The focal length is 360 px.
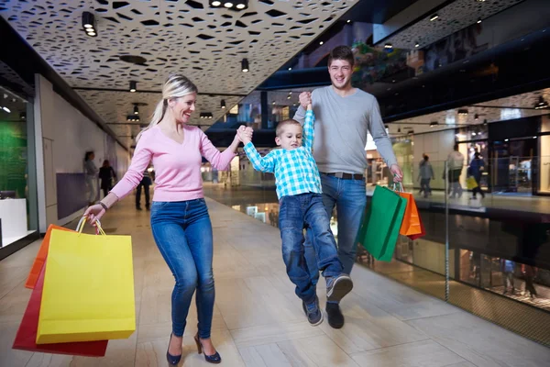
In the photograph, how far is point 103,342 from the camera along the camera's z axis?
1603 mm

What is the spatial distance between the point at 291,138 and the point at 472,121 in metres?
18.0

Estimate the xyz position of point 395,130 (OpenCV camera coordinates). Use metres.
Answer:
(6.45, -2.82, 19.38)

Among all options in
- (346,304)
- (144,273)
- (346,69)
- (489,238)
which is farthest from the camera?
(489,238)

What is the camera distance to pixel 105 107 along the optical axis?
10.8 m

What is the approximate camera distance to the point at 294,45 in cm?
581

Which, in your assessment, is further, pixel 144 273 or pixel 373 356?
pixel 144 273

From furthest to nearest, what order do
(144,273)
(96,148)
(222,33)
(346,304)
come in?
(96,148), (222,33), (144,273), (346,304)

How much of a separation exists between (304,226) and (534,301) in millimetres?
5723

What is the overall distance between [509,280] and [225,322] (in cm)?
644

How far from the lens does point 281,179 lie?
85.9 inches

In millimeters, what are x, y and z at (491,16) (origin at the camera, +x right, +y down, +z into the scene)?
(5408, -4173, 9031)

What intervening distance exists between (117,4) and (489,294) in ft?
17.8

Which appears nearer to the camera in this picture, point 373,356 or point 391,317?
point 373,356

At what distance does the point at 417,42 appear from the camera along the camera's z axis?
32.0ft

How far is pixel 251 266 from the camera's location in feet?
14.0

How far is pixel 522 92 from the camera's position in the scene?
9312mm

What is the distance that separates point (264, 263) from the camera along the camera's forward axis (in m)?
4.40

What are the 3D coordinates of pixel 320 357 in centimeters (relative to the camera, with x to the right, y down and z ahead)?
(26, 101, 210)

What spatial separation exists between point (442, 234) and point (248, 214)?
19.8 ft

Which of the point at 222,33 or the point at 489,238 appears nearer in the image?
the point at 222,33

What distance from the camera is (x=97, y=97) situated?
30.5ft

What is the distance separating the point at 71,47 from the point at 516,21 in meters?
9.64
